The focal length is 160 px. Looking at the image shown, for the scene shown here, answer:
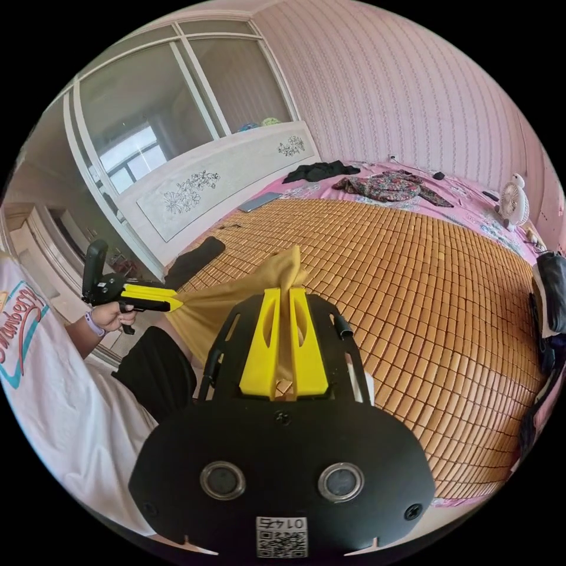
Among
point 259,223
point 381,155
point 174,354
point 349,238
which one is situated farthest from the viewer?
point 381,155

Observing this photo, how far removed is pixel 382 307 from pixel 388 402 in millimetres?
194

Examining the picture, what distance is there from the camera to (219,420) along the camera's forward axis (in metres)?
0.04

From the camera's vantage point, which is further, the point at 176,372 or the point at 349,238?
the point at 349,238

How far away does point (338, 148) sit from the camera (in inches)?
50.44

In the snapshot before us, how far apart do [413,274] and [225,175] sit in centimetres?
117.6

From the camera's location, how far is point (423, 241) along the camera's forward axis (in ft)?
1.29

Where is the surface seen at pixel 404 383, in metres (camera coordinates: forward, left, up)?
(0.211, -0.210, -0.165)

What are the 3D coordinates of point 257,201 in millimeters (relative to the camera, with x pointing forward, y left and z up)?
(1002, 172, 572)

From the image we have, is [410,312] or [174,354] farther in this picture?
[174,354]

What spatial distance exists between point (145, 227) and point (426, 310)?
124.4 centimetres

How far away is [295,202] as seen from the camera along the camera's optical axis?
0.84m

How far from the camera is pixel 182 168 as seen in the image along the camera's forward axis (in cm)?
72.6

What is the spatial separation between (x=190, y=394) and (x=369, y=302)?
493 mm

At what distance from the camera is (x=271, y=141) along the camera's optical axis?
3.438 feet

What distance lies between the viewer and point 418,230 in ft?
1.40

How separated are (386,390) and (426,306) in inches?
8.10

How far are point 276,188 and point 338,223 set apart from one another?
0.79 m

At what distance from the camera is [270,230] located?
68.2 cm

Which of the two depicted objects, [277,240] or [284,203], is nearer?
[277,240]

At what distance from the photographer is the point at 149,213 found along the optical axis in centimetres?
69.3

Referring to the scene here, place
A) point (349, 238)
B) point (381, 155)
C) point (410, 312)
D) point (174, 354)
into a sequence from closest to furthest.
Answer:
point (410, 312), point (174, 354), point (349, 238), point (381, 155)

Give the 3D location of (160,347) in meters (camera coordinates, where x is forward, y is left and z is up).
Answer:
(0.350, 0.330, -0.158)
